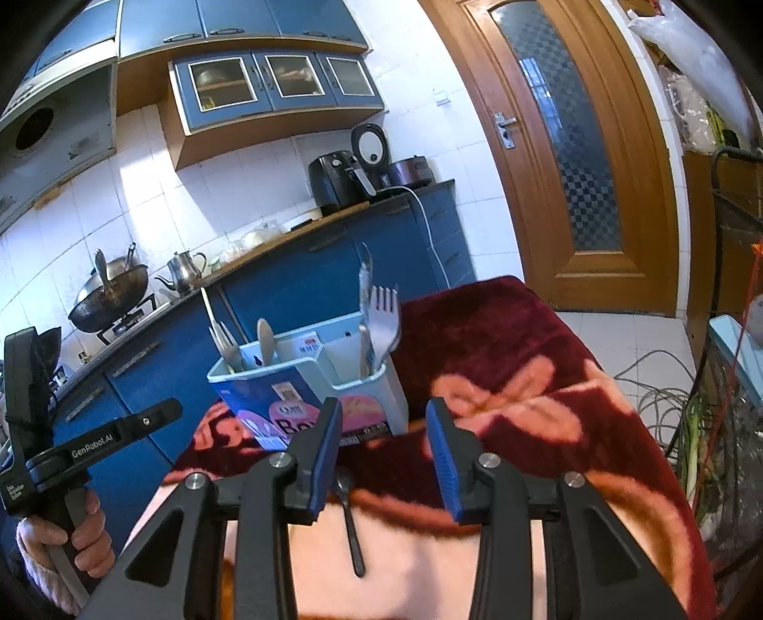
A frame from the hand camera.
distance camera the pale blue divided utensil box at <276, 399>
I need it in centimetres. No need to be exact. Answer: From the lens, the pale blue divided utensil box at <276, 399> is about 25 centimetres away.
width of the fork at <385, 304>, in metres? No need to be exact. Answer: The real-world width of the fork at <385, 304> is close to 0.03 metres.
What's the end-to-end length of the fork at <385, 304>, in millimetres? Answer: Measured along its longest side, the fork at <385, 304> is about 64 millimetres.
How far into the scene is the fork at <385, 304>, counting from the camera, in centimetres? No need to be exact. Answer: Along the camera's viewing axis, the fork at <385, 304> is 25 centimetres out.
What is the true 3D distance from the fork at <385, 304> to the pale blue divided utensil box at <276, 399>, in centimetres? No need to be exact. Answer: Measured point to point, the fork at <385, 304> and the pale blue divided utensil box at <276, 399> are 13 centimetres apart.
